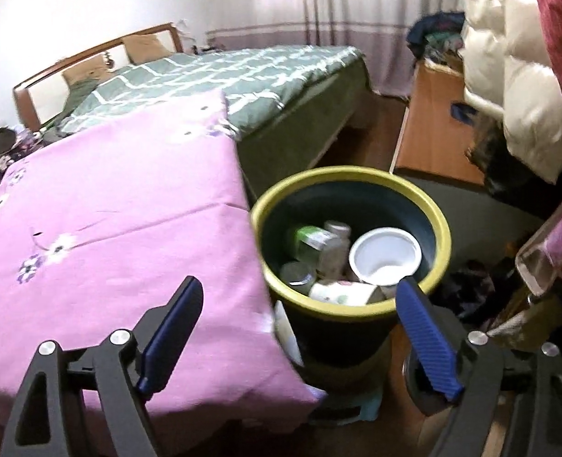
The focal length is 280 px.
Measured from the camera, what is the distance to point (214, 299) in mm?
199

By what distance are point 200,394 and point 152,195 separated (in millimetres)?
235

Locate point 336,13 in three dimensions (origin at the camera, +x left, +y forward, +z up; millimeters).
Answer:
(-533, 2203, 2161)

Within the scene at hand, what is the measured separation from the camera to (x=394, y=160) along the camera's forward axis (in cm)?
65.2

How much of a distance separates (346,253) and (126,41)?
2892 mm

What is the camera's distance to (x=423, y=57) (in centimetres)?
165.0

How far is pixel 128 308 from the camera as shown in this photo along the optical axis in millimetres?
198

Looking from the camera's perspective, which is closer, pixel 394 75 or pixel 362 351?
pixel 362 351

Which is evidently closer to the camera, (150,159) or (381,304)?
(381,304)

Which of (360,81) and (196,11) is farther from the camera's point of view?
(196,11)

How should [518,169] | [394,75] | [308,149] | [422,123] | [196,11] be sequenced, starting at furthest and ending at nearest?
[196,11], [394,75], [308,149], [422,123], [518,169]

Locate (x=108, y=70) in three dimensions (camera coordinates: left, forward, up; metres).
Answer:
(1.556, 1.847, 1.337)

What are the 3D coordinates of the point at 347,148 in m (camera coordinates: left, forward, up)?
(-0.472, 1.903, 0.565)

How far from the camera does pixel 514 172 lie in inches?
12.76

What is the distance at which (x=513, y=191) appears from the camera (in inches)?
13.32

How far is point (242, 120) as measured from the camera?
2.798ft

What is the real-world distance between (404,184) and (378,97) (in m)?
2.710

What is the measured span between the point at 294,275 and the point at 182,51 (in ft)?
10.667

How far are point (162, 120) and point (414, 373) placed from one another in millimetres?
900

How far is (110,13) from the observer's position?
5.677ft

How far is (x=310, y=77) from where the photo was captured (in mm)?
1211

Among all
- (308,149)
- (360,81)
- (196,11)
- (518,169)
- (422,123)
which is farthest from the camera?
(196,11)

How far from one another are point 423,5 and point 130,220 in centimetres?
296.8
